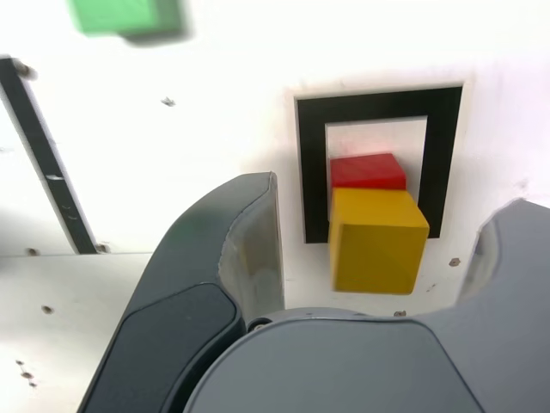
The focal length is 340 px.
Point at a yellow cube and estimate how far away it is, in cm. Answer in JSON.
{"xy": [379, 225], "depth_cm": 15.2}
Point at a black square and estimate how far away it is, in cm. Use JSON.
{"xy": [436, 103], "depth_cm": 19.9}
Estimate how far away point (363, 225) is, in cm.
15.3
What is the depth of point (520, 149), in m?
0.21
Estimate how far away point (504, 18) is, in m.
0.18
